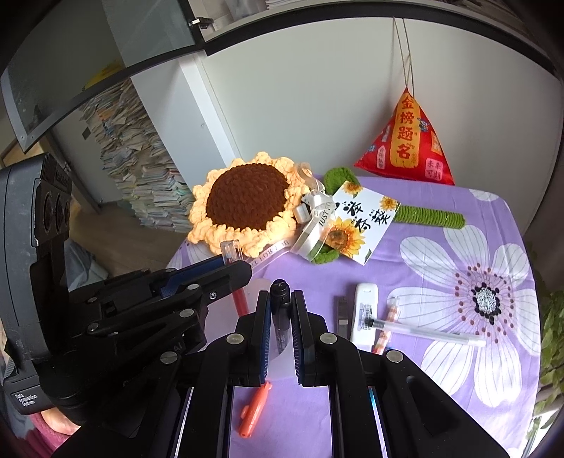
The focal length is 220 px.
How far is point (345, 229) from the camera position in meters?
0.257

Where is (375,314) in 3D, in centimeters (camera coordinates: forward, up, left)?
(19.1, -7.3, -9.5)

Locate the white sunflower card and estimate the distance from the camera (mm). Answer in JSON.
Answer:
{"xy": [363, 218], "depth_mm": 259}

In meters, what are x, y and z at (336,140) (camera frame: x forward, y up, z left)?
(0.515, 0.265, -0.148)

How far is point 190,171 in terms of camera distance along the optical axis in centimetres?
70.6

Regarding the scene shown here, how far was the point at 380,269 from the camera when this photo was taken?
0.238 m

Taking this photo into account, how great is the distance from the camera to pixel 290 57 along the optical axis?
0.371m

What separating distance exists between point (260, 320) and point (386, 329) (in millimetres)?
146

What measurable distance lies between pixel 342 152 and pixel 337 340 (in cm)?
55.6

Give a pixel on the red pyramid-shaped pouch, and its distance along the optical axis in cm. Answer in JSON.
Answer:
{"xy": [409, 141], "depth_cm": 32.4}

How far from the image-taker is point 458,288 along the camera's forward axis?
0.187 m

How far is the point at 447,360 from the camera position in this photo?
144 millimetres

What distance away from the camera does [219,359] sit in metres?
0.067

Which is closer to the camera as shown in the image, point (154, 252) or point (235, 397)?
point (235, 397)

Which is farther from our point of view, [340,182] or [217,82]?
[217,82]

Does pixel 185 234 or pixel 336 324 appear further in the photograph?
pixel 185 234

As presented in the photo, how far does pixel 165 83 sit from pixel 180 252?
502 millimetres

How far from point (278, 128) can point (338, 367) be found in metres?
0.597

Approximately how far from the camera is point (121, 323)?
77mm
